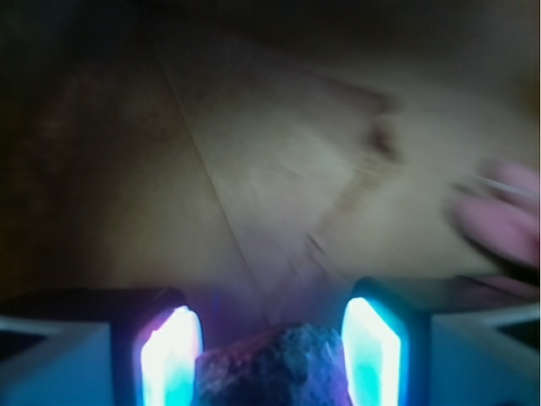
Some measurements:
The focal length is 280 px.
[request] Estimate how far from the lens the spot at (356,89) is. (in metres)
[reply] 0.097 metres
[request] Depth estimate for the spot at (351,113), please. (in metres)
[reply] 0.097 metres
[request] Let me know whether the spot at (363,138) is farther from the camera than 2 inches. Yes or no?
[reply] yes
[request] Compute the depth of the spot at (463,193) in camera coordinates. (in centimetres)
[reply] 9.2 centimetres
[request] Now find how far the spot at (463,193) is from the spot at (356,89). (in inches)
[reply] 2.0 inches
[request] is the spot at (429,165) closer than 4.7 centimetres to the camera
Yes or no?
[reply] no
